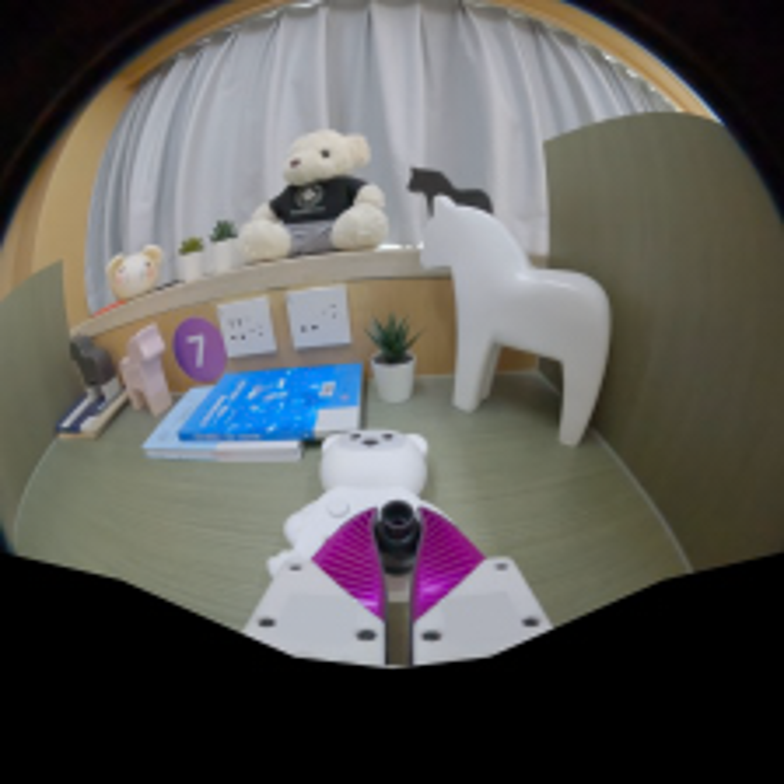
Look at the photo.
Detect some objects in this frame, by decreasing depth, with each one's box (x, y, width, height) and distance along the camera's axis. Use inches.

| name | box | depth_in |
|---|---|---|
| potted succulent plant | [178, 238, 25, 46] | 18.7 |
| potted succulent plant | [210, 220, 28, 53] | 17.5 |
| purple round sign | [175, 318, 53, 64] | 16.9 |
| white power outlet | [217, 298, 59, 59] | 16.5 |
| white power outlet | [287, 287, 63, 63] | 16.5 |
| small plush toy | [238, 130, 150, 132] | 16.2 |
| black horse figurine | [410, 168, 84, 46] | 16.1 |
| potted succulent plant | [364, 315, 56, 87] | 16.0 |
| blue book | [178, 364, 186, 77] | 14.5 |
| pink horse figurine | [119, 326, 53, 90] | 14.4 |
| blue book | [144, 388, 157, 74] | 12.5 |
| white horse statue | [420, 196, 189, 248] | 11.6 |
| white bear figurine | [318, 430, 109, 64] | 9.0 |
| white teddy bear | [266, 430, 164, 148] | 8.8 |

